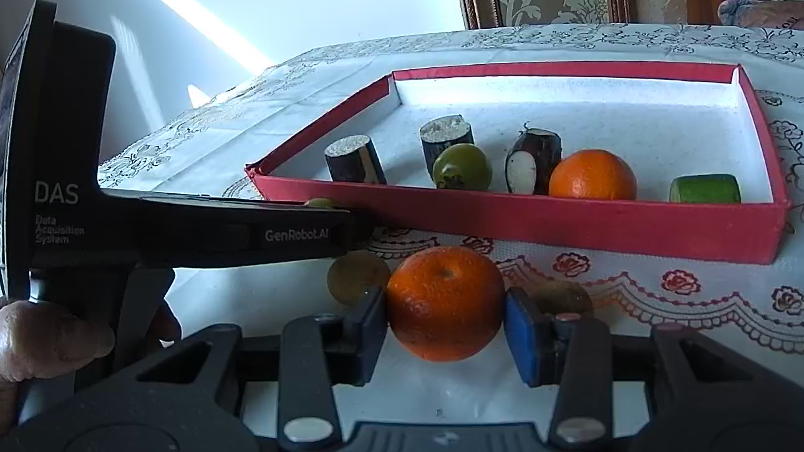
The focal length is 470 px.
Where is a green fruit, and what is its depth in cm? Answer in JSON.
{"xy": [460, 167], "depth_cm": 26.2}
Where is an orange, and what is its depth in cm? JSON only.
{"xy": [446, 293], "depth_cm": 13.2}
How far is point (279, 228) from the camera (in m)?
0.157
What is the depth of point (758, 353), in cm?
13.9
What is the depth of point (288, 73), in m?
0.731
